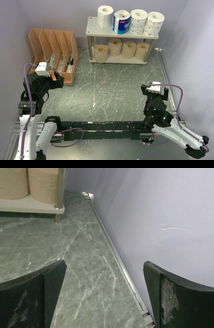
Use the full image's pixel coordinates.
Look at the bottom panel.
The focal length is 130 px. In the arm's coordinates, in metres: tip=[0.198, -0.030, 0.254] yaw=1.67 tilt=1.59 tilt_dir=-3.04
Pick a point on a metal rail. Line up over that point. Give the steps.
Metal rail: at (116, 261)
Spot straight below the gripper: (76, 314)
Offset right in the picture ~ 0.120 m
Offset up in the picture ~ 0.194 m
Picture right, in the arm's axes = (cos(yaw), sin(yaw)) = (cos(1.67), sin(1.67)) = (-0.099, 0.995)
Picture up, in the arm's axes = (-sin(yaw), cos(yaw)) = (-0.995, -0.099)
Move = offset right * picture right + offset up * picture up = 0.120 * (-0.099, 0.995) + 0.194 * (-0.995, -0.099) = (-0.205, 0.100) m
Goal = tip + move = (0.198, -0.030) + (-0.205, 0.100) = (-0.007, 0.070) m
Distance to move = sqrt((-0.205)**2 + 0.100**2) = 0.228 m
Lined up to begin with (within 0.02 m)? 0.228 >= 0.02, so no
